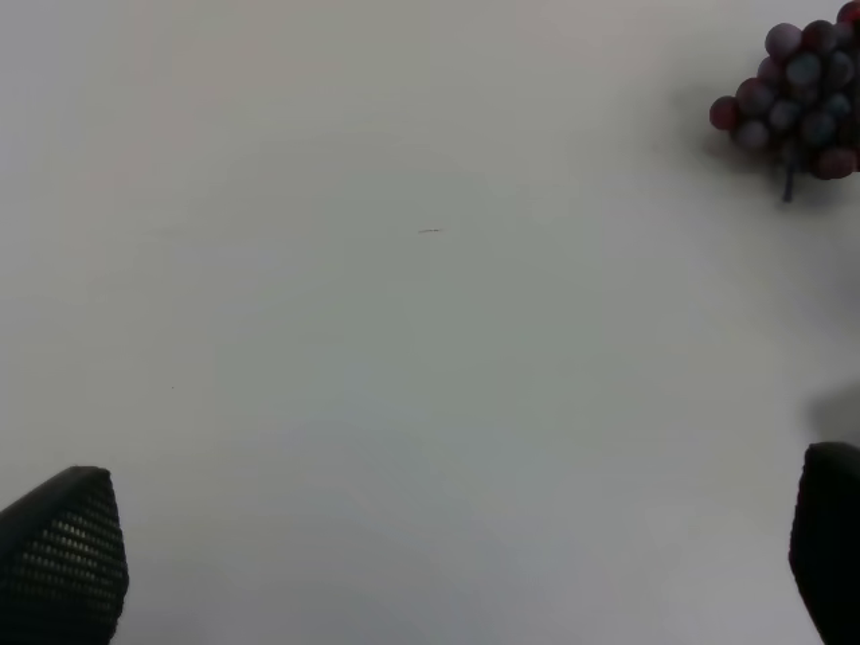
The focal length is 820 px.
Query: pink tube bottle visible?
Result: No
